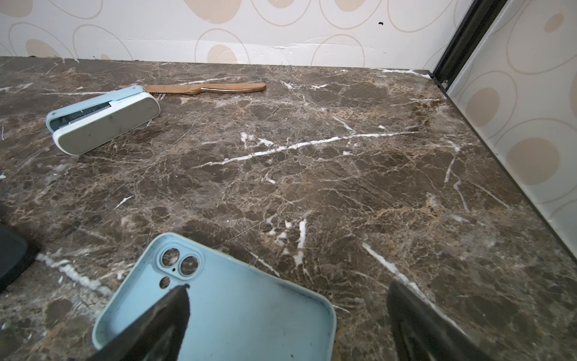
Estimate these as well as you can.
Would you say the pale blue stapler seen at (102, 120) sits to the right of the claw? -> no
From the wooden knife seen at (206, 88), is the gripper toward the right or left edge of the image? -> right
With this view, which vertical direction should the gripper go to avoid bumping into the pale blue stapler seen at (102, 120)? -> down
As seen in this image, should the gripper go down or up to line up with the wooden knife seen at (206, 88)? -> up
